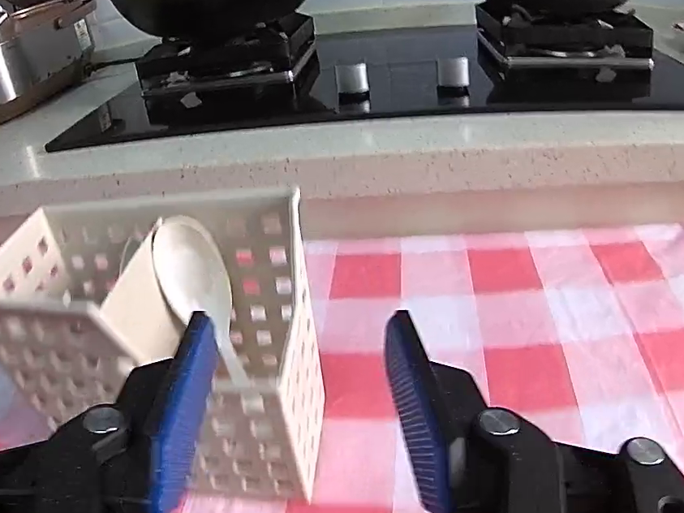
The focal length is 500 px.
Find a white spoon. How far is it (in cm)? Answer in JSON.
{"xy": [193, 278], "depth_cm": 24.0}
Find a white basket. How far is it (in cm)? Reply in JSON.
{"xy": [269, 457], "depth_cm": 20.6}
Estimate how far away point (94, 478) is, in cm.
6.6
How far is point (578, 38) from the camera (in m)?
0.50
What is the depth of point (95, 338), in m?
0.18
